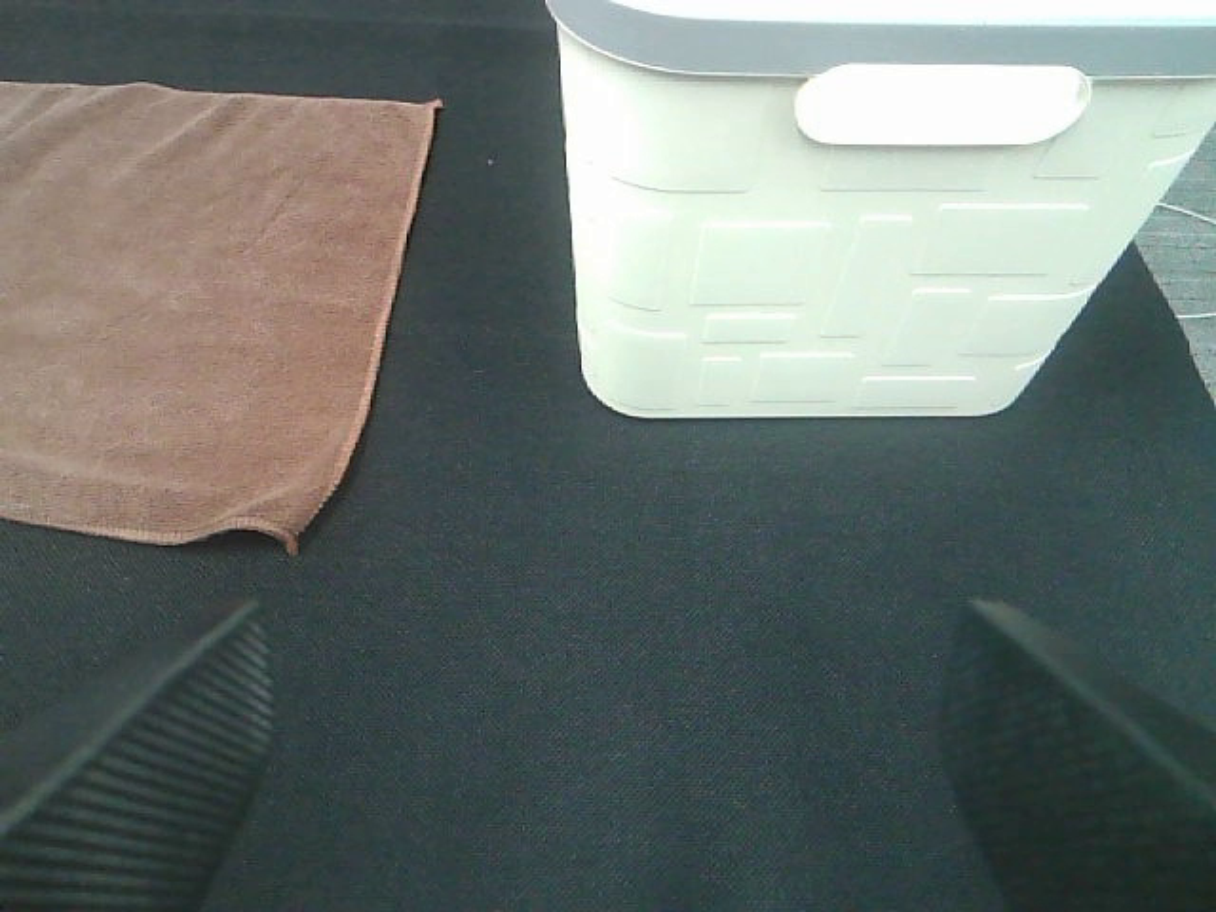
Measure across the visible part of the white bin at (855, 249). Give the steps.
Real size ~ 20.8 cm
Edges: (570, 209), (1152, 209)
Apparent size = 1152 - 570 = 582 px
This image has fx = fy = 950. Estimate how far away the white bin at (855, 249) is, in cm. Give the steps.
Depth = focal length * real size / apparent size = 950 * 20.8 / 582 = 34.0 cm
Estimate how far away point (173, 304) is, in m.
0.491
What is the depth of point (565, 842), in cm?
33.9
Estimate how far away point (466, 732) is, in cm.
36.2
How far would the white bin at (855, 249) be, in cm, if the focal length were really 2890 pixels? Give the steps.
Depth = focal length * real size / apparent size = 2890 * 20.8 / 582 = 103.3 cm
